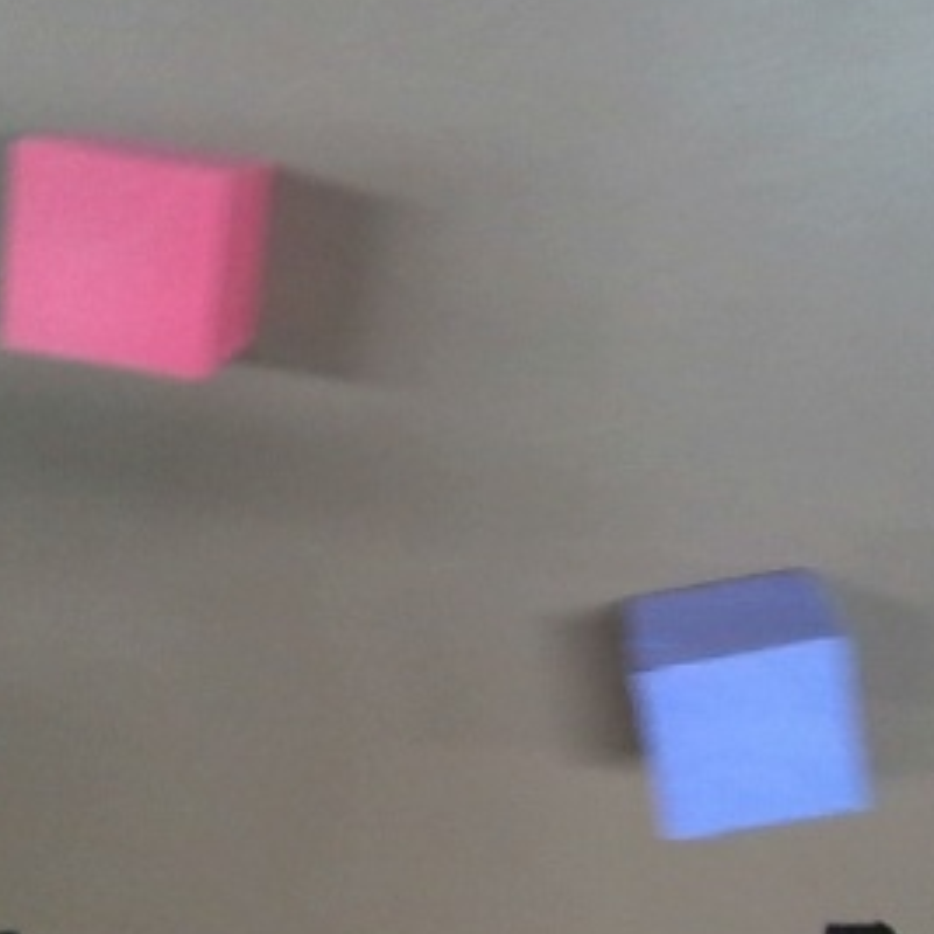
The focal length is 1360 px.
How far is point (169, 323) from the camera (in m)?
0.378
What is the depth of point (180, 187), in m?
0.368
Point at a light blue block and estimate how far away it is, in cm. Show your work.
Location: (739, 666)
Opposite edges: (727, 580), (767, 822)
Apparent size = √((767 − 727)² + (822 − 580)²) = 245 px
Real size ≈ 7.8 cm
Distance = focal length × real size / apparent size = 1360 × 7.8 / 245 = 43.3 cm
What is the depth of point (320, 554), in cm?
45.7
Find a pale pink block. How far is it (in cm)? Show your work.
Location: (134, 239)
Opposite edges: (122, 364), (142, 148)
Apparent size = √((142 − 122)² + (364 − 148)²) = 217 px
Real size ≈ 6.0 cm
Distance = focal length × real size / apparent size = 1360 × 6.0 / 217 = 37.6 cm
